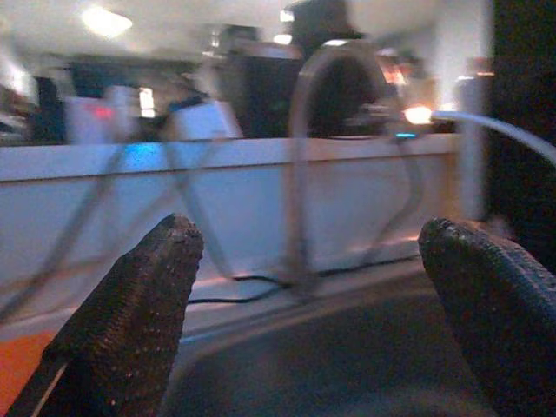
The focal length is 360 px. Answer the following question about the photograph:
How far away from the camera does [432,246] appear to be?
9.4 cm

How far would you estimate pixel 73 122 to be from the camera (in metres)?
0.451

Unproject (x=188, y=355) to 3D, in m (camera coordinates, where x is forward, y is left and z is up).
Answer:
(0.398, 0.103, -0.168)

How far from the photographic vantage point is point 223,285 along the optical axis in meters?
0.506

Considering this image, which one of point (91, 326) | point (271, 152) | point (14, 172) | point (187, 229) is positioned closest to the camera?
point (91, 326)

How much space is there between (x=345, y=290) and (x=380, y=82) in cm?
32.6

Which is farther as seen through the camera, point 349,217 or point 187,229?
point 349,217

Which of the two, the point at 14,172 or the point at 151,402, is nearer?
the point at 151,402

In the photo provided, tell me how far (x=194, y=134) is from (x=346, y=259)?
1.085ft

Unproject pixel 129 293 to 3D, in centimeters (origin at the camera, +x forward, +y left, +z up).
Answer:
(6.6, 2.8, -1.6)

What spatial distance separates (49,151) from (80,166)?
0.112 feet

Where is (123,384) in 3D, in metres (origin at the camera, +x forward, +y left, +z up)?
(0.061, 0.027, -0.031)

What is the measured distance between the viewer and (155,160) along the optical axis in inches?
17.37

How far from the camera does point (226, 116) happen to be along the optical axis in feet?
1.479

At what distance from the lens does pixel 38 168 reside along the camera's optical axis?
390 millimetres

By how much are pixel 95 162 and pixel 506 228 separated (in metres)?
0.594

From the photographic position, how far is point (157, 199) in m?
0.455

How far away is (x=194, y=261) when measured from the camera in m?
0.093

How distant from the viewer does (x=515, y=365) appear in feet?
0.212

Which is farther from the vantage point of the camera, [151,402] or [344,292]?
[344,292]

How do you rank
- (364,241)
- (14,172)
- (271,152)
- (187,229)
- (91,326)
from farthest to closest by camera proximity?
(364,241)
(271,152)
(14,172)
(187,229)
(91,326)

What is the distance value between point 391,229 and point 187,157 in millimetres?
393
